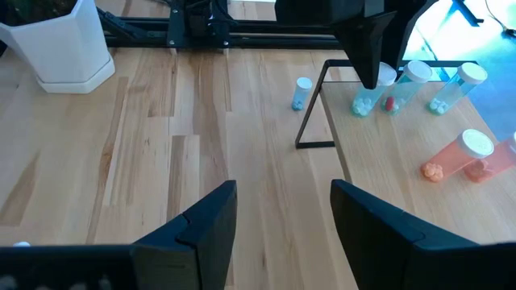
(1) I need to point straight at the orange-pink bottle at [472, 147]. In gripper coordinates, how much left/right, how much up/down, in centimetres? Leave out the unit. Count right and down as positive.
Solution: (16.3, 2.2)
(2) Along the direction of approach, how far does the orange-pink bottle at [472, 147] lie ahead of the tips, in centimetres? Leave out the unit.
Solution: 10.6
